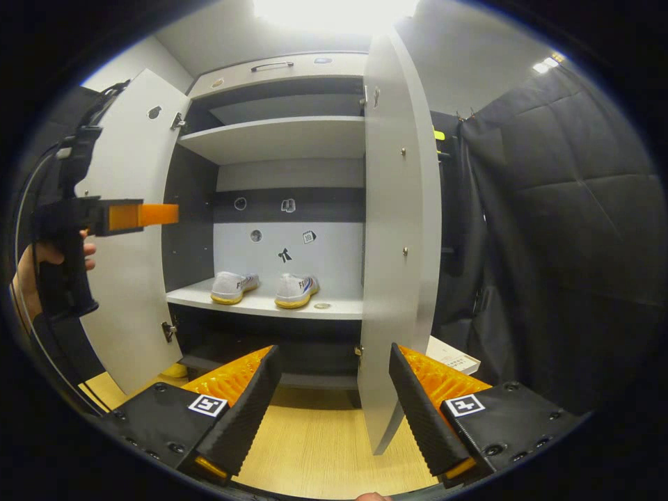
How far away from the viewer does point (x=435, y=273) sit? The camera is 138 mm from point (x=435, y=273).
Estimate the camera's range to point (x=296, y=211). Looks like 661 mm.
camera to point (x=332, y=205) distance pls Somewhere near 660 mm.
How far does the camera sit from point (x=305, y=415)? It's 389 mm away.
